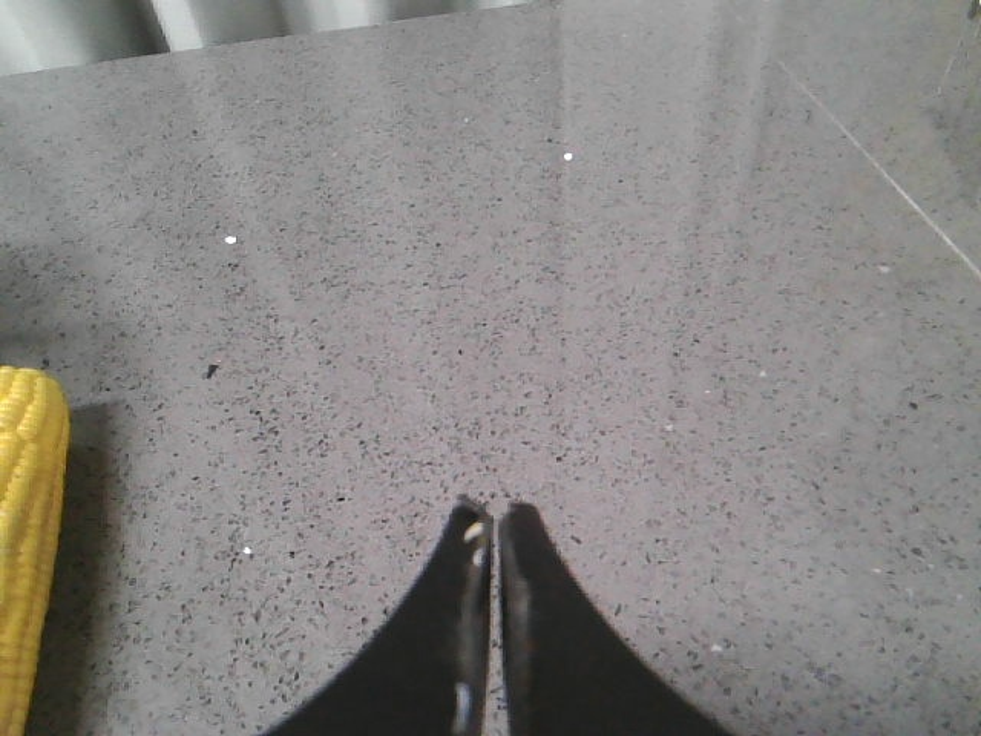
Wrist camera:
Straight-line range from the fingertips to the corn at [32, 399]: twenty-three centimetres.
